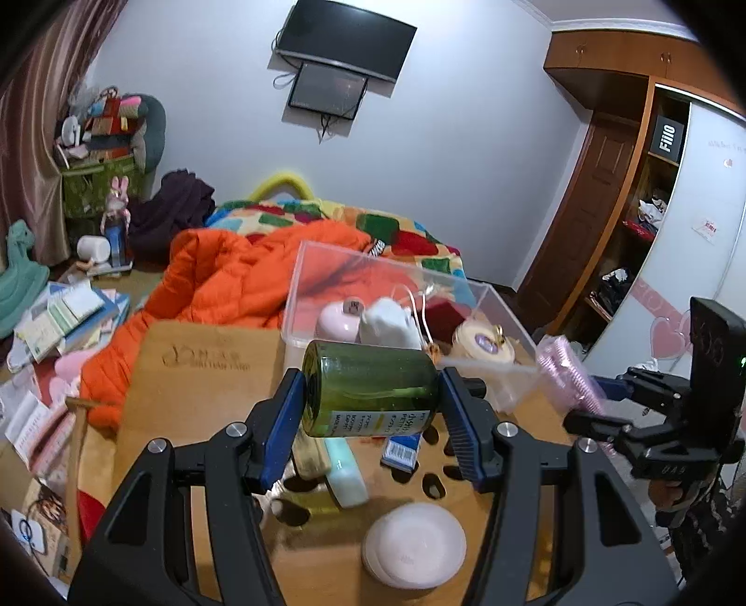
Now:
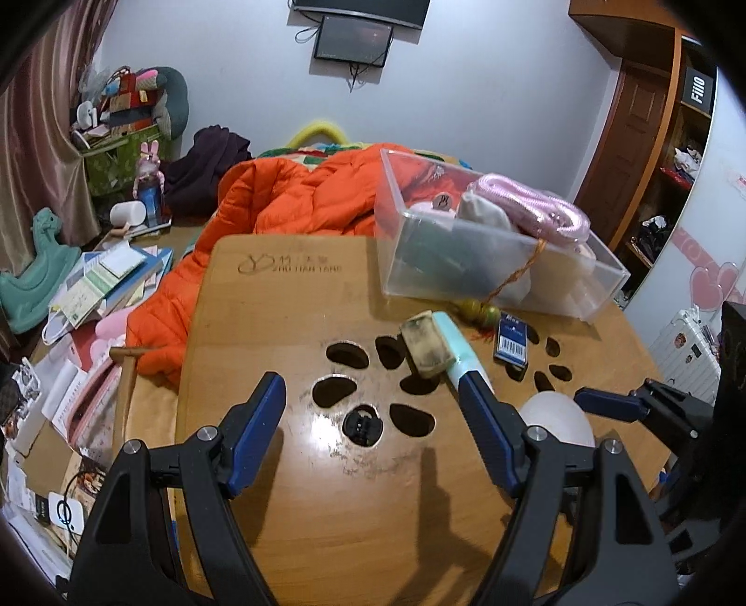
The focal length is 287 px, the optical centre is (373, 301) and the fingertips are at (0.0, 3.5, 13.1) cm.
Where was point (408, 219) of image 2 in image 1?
[292, 348]
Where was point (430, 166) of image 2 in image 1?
[354, 259]
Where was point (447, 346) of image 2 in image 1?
[325, 456]
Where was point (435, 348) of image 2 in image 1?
[313, 457]
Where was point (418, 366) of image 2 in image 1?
[299, 470]
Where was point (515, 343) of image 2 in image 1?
[406, 448]
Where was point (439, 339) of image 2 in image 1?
[317, 450]
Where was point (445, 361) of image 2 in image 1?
[320, 469]
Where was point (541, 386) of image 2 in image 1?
[429, 487]
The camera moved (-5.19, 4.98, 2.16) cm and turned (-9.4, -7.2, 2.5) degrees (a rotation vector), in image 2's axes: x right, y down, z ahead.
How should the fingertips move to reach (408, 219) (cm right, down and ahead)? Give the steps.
In image 1: (292, 348)
Lens distortion: small
With the camera's turn undone = (292, 348) rotated by (9.4, 7.2, -2.5) degrees = (332, 302)
Disparity in y = 302 − 219 = 83 px
Pixels from centre = 302 − 301 = 1 px
Depth = (focal length × move down − pixels from centre × move ahead) ÷ disparity = (287 × 4.98 − 1 × 2.16) ÷ 83 = (1429.26 − 2.16) ÷ 83 = 1427.1 ÷ 83 = 17.2 cm
Right of the camera = (x − centre x) × depth ÷ focal length = (408 − 373) × 17.2 ÷ 287 = 2.1 cm
Down from the camera = (y − centre y) × depth ÷ focal length = (219 − 301) × 17.2 ÷ 287 = -4.9 cm
From the fingertips = (right, down, depth) − fingertips = (2.1, -4.9, 17.2) − (0.0, 3.5, 13.1) = (2.1, -8.4, 4.1) cm
Between the fingers? no
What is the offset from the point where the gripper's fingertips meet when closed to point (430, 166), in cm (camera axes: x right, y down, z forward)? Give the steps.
In image 1: (354, 259)
Lens distortion: too large to triangulate
Depth by eye ≈ 29.1 cm
Right of the camera ≈ 6.4 cm
Down from the camera ≈ -15.0 cm
From the fingertips = (right, down, depth) − fingertips = (6.4, -15.0, 29.1) − (0.0, 3.5, 13.1) = (6.4, -18.5, 16.0) cm
Between the fingers? no
